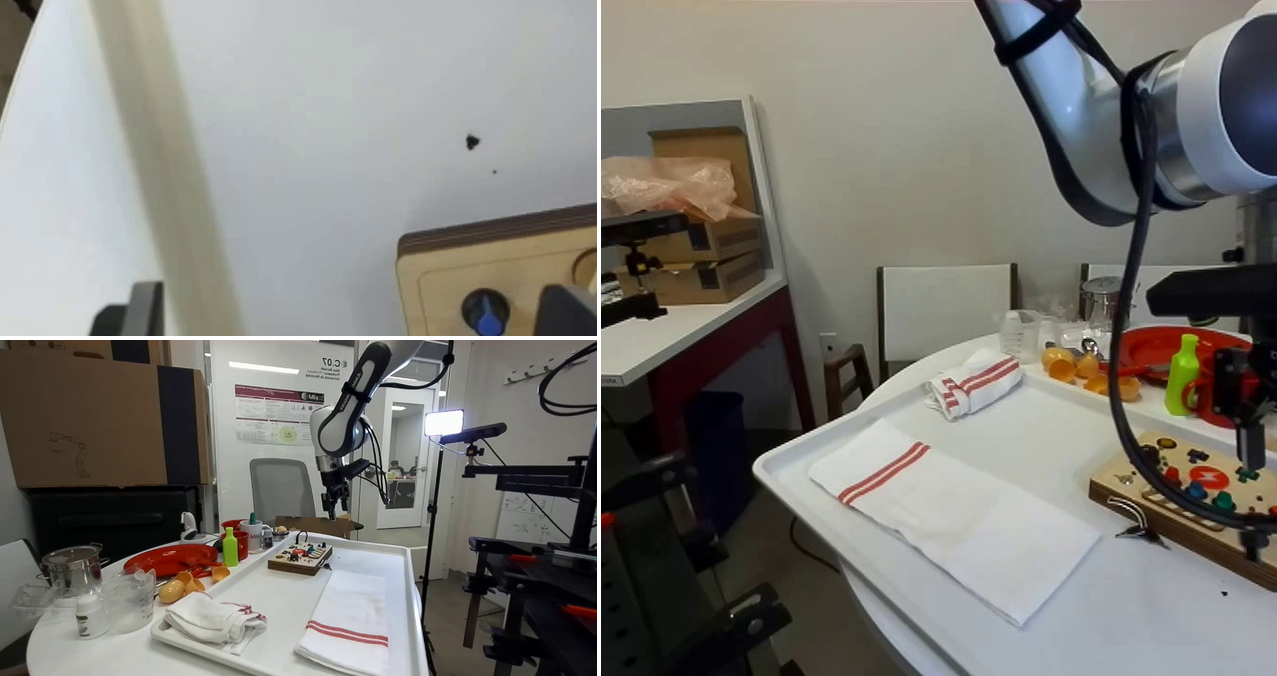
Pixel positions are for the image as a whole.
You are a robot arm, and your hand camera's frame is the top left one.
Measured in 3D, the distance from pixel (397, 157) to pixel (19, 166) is 6.6 inches.
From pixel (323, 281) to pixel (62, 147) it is 5.1 inches.
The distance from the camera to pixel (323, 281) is 12.0 inches.
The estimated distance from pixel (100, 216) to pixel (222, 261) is 2.3 inches.
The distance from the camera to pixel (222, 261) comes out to 12.3 inches.
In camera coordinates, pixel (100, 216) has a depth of 12.4 inches.
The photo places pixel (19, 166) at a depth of 12.5 inches.
